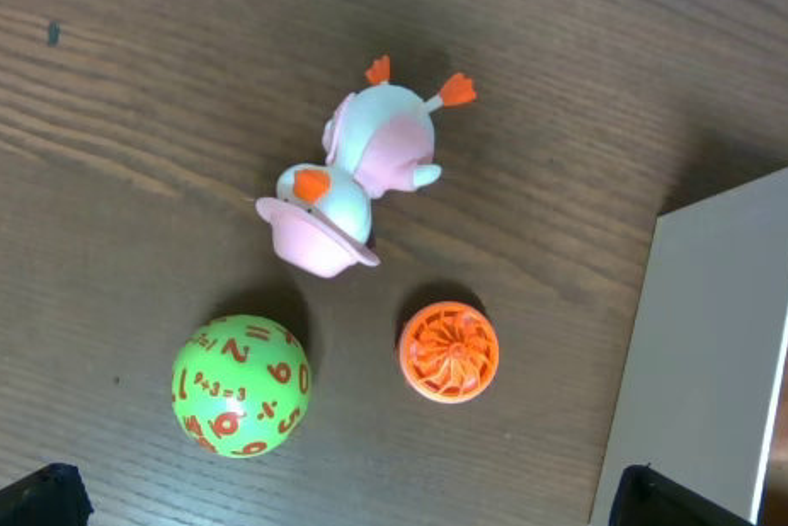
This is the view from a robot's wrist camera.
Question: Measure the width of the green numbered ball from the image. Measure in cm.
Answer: 6.0 cm

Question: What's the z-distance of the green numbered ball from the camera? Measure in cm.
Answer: 23.1 cm

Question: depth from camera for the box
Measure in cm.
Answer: 24.9 cm

